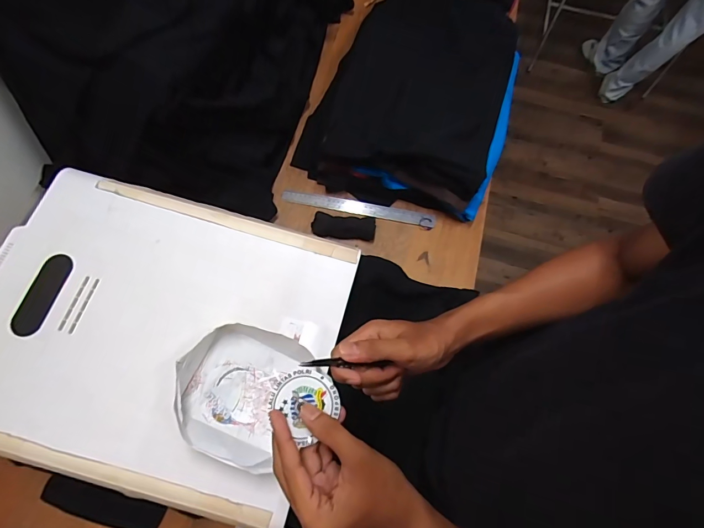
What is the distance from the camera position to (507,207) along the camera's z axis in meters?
1.706

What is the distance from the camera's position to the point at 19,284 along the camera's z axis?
54.7 cm

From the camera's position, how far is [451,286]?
29.75 inches

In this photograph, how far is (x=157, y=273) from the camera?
1.830 feet

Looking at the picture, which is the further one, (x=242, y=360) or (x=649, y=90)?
(x=649, y=90)

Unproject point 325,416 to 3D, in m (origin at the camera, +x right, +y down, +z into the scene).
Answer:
(-0.023, 0.133, 0.330)

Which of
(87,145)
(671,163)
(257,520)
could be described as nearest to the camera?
(671,163)

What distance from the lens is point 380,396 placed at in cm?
39.4

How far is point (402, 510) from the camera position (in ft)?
1.024

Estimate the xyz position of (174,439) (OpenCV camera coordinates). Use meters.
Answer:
(-0.231, 0.229, 0.492)

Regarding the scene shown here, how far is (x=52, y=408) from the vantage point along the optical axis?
49.4 cm

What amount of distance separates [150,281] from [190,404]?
189mm

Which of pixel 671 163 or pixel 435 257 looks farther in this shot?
pixel 435 257

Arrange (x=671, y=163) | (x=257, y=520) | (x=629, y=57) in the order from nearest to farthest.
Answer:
(x=671, y=163)
(x=257, y=520)
(x=629, y=57)

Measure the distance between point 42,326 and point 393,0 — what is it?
1.031 metres

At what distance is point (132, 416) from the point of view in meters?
0.497

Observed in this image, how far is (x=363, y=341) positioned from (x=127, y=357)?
36.4 centimetres

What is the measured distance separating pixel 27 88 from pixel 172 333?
1.463 ft

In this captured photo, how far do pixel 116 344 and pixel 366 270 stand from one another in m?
0.401

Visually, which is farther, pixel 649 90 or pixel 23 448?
pixel 649 90

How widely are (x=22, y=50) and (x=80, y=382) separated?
0.479 m

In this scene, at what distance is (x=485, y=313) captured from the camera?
40.8cm

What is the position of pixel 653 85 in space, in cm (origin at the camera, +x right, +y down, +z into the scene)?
(161.0, -95.3, 201.2)
